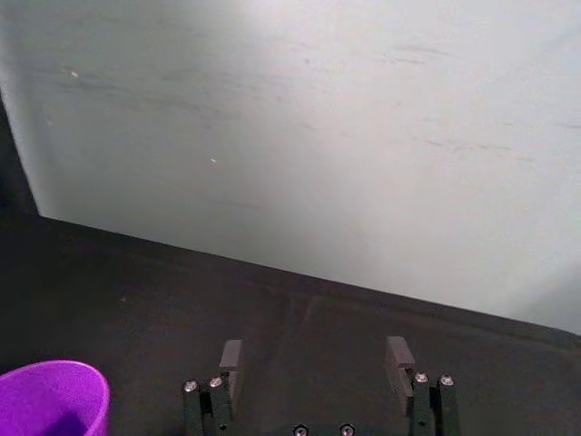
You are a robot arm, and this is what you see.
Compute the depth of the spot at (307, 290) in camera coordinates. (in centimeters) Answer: 41.6 centimeters
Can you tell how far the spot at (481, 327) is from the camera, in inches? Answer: 15.1 inches
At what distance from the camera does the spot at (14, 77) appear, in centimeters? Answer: 79.7 centimeters
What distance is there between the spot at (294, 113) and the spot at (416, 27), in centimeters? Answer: 24.6 centimeters
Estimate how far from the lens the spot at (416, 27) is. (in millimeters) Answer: 573 millimeters
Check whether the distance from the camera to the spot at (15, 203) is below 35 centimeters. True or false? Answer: false
